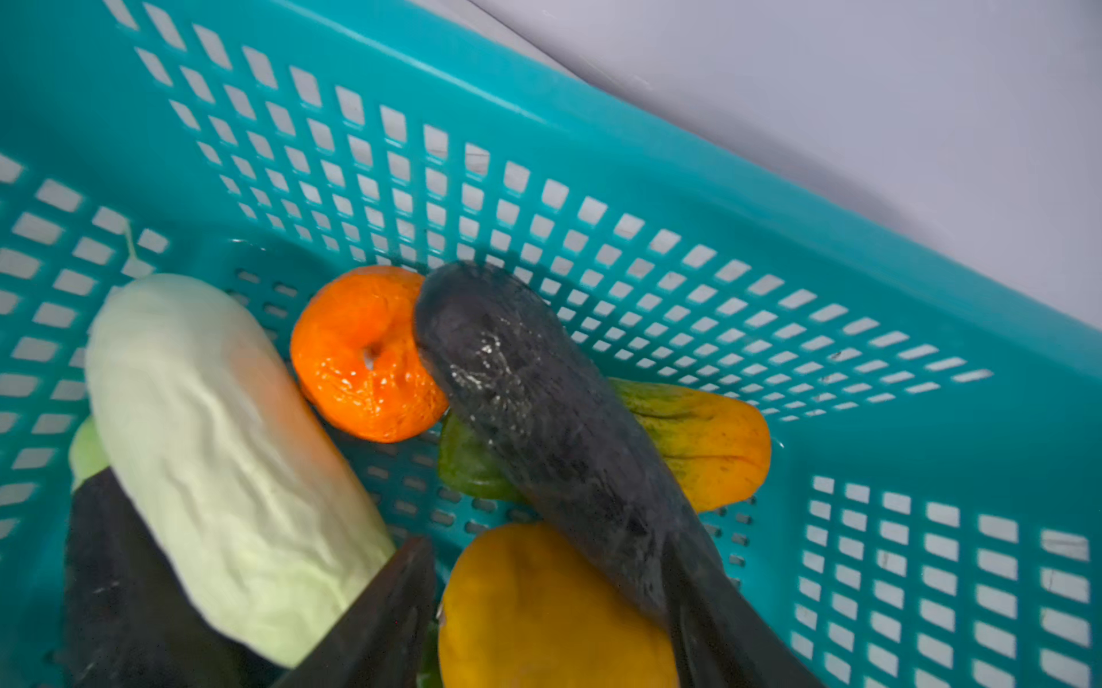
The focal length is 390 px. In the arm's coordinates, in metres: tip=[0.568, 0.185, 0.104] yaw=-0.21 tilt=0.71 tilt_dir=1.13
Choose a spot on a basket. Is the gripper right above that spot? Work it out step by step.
Basket: at (596, 149)
Going straight down, the gripper lands at: (521, 523)
Gap right in the picture ≈ 0.009 m
Gap up in the picture ≈ 0.088 m
Picture right, in the arm's axes = (cos(yaw), sin(yaw)) = (cos(-0.21), sin(-0.21)) = (0.978, -0.208)
Picture up, in the arm's axes = (-sin(yaw), cos(yaw)) = (0.208, 0.978)
Move = gap right × picture right + gap up × picture up = 0.009 × (0.978, -0.208) + 0.088 × (0.208, 0.978) = (0.027, 0.084) m
Target = tip + move = (0.568, 0.185) + (0.027, 0.084) = (0.595, 0.269) m
Length of the move = √(0.027² + 0.084²) = 0.088 m
Lined up (within 0.02 m)? 0.088 ≥ 0.02, so no
